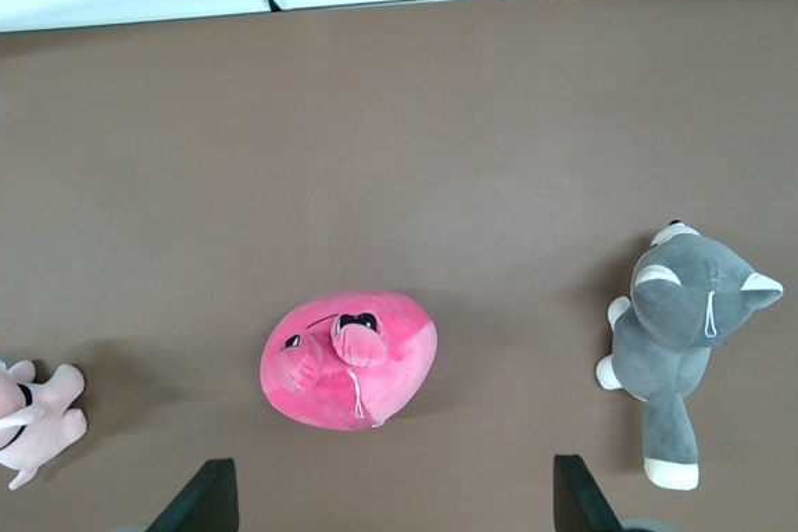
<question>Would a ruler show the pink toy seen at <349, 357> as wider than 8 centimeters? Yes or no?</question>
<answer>yes</answer>
